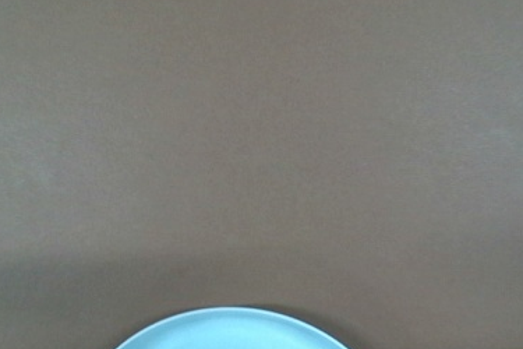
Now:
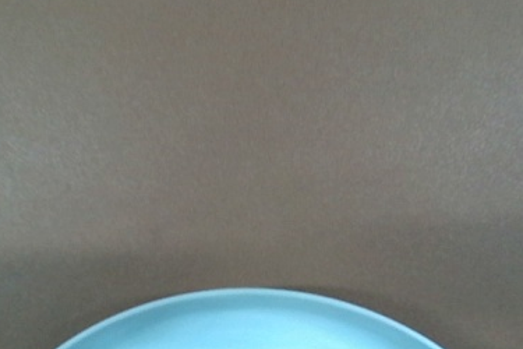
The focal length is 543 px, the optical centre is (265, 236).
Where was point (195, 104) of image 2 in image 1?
[203, 200]
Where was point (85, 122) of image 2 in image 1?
[140, 210]
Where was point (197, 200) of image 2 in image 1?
[204, 255]
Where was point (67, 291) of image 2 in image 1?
[130, 306]
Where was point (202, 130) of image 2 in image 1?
[207, 215]
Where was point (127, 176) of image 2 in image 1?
[164, 241]
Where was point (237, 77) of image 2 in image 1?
[226, 185]
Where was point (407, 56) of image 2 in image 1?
[324, 172]
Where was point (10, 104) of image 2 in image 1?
[97, 200]
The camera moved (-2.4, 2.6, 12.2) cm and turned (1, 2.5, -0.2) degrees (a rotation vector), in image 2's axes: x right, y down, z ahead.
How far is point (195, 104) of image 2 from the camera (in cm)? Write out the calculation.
Same point in image 1: (203, 200)
Lens distortion: small
With the camera's turn undone = (203, 200) rotated by (-1, -2.5, 0.2) degrees = (179, 209)
Disparity in y = 209 − 104 = 105 px
Pixels from centre = 209 − 236 = -27 px
Depth = (focal length × move down − pixels from centre × move ahead) ÷ disparity = (543 × 2.6 − (-27) × 12.2) ÷ 105 = (1411.8 − (-329.4)) ÷ 105 = 1741.2 ÷ 105 = 16.6 cm
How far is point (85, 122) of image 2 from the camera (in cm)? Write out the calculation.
Same point in image 1: (140, 210)
Lens distortion: small
With the camera's turn undone = (140, 210) rotated by (-1, -2.5, 0.2) degrees = (115, 219)
Disparity in y = 219 − 122 = 97 px
Pixels from centre = 219 − 236 = -17 px
Depth = (focal length × move down − pixels from centre × move ahead) ÷ disparity = (543 × 2.6 − (-17) × 12.2) ÷ 97 = (1411.8 − (-207.4)) ÷ 97 = 1619.2 ÷ 97 = 16.7 cm
